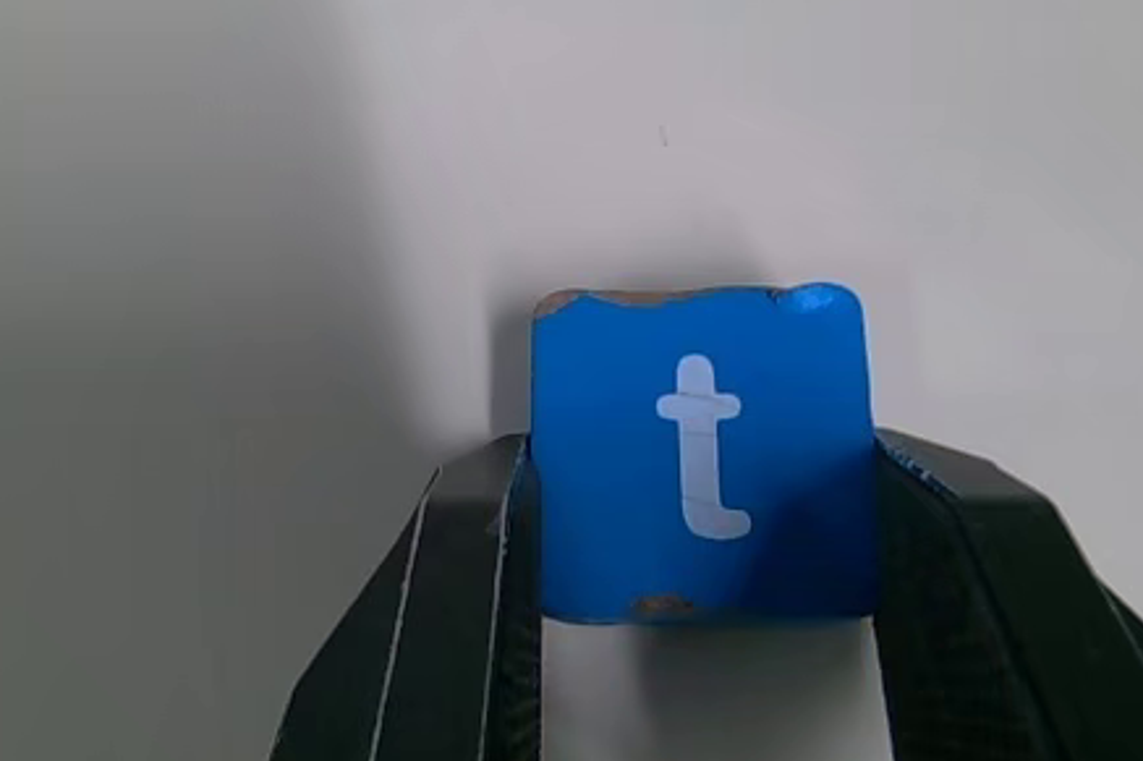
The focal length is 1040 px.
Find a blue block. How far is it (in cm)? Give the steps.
Location: (699, 448)
Endpoints: (697, 294), (707, 618)
Apparent size = sqrt((707 - 697)^2 + (618 - 294)^2) = 324 px
Physical size: about 3.0 cm
Distance = focal length * physical size / apparent size = 1040 * 3.0 / 324 = 9.6 cm
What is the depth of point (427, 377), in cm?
11.1
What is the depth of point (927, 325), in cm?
11.0
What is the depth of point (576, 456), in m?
0.096
